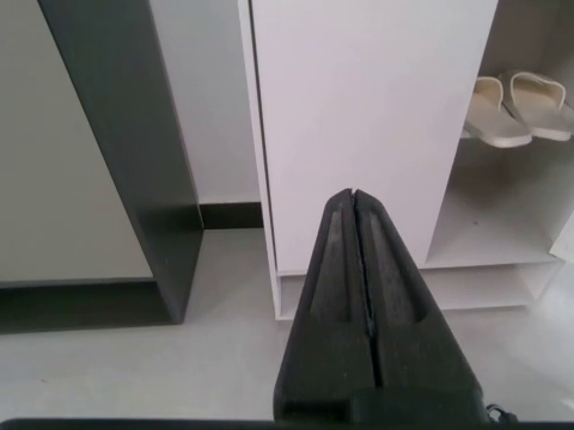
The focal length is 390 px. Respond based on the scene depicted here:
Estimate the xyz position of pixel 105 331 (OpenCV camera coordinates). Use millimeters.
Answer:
(-330, 213, 755)

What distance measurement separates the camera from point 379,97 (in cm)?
45.0

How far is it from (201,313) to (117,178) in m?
0.353

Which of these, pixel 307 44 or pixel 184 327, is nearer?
pixel 307 44

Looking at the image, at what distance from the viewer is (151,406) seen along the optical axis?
2.155 feet

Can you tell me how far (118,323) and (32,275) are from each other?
0.166 m

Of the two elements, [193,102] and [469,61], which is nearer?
[469,61]

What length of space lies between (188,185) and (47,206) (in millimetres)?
300

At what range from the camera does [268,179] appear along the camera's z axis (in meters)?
0.524

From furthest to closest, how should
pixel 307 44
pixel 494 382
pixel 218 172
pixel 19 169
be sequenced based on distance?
pixel 218 172 → pixel 494 382 → pixel 19 169 → pixel 307 44

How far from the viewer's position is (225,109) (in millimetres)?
755

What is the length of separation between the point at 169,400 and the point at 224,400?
3.50 inches

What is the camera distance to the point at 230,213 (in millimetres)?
918

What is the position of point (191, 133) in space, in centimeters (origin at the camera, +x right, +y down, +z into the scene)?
(-18.3, -15.9, 78.9)

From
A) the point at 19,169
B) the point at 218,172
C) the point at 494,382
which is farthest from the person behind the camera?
the point at 218,172

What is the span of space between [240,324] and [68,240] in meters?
0.322

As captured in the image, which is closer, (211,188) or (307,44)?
(307,44)

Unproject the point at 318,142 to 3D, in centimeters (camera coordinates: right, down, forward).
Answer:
(3.9, -8.9, 48.8)

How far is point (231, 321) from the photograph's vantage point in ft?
2.493

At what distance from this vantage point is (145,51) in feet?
2.006

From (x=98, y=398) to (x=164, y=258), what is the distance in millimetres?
251

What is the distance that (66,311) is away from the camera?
29.83 inches

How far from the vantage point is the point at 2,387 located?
27.35 inches
